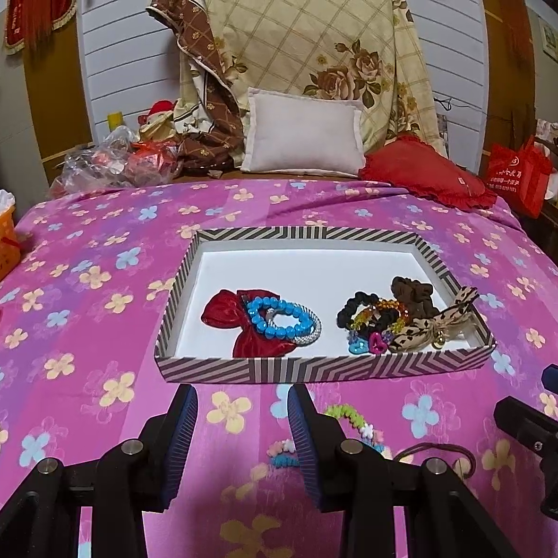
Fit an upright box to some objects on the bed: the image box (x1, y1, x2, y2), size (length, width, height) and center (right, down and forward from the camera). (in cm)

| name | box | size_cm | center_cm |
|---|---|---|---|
| striped shallow box | [155, 226, 496, 384] | [38.1, 22.7, 3.1] | [8.7, 1.0, 31.4] |
| colorful beaded bracelet | [246, 297, 321, 346] | [6.7, 5.2, 2.9] | [0.6, 4.0, 27.3] |

